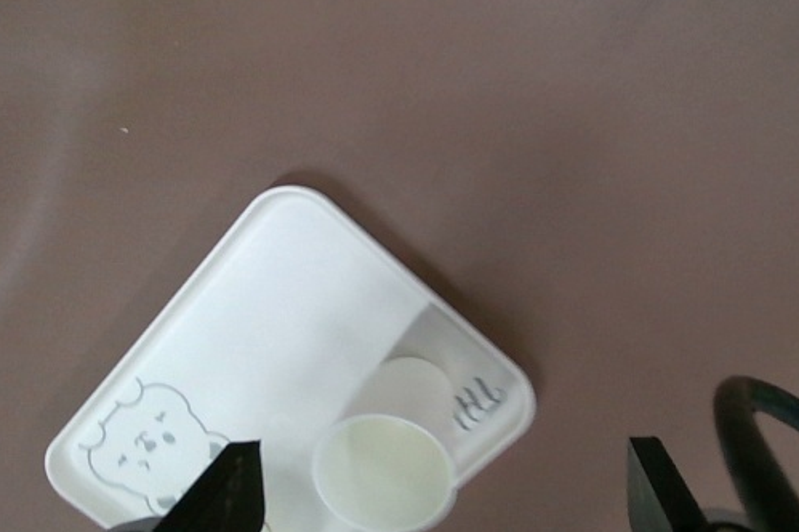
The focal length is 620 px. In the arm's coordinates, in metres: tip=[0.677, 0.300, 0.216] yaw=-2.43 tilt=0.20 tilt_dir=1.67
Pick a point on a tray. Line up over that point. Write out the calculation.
Tray: pixel (260, 351)
Going straight down, the gripper lands at: (504, 222)
Offset right in the picture: about -0.160 m
Offset up in the picture: about -0.089 m
Picture right, in the arm's axes = (cos(yaw), sin(yaw)) = (cos(-2.43), sin(-2.43)) = (-0.757, -0.653)
Picture up, in the arm's axes = (-sin(yaw), cos(yaw)) = (0.653, -0.757)
Move = offset right * picture right + offset up * picture up = -0.160 * (-0.757, -0.653) + (-0.089) * (0.653, -0.757) = (0.063, 0.172) m
New position = tip + move = (0.677, 0.300) + (0.063, 0.172) = (0.740, 0.472) m
Distance to move = sqrt(0.063^2 + 0.172^2) = 0.183 m
Lined up before moving (within 0.02 m)? 0.183 >= 0.02, so no
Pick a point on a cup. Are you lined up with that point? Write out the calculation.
Cup: pixel (383, 475)
Going straight down, the gripper lands at: (504, 222)
Offset right in the picture: about -0.067 m
Offset up in the picture: about -0.139 m
Picture right, in the arm's axes = (cos(yaw), sin(yaw)) = (cos(-2.43), sin(-2.43)) = (-0.757, -0.653)
Picture up, in the arm's axes = (-sin(yaw), cos(yaw)) = (0.653, -0.757)
Move = offset right * picture right + offset up * picture up = -0.067 * (-0.757, -0.653) + (-0.139) * (0.653, -0.757) = (-0.040, 0.149) m
New position = tip + move = (0.677, 0.300) + (-0.040, 0.149) = (0.637, 0.449) m
Distance to move = sqrt((-0.040)^2 + 0.149^2) = 0.154 m
Lined up (within 0.02 m)? 0.154 >= 0.02, so no
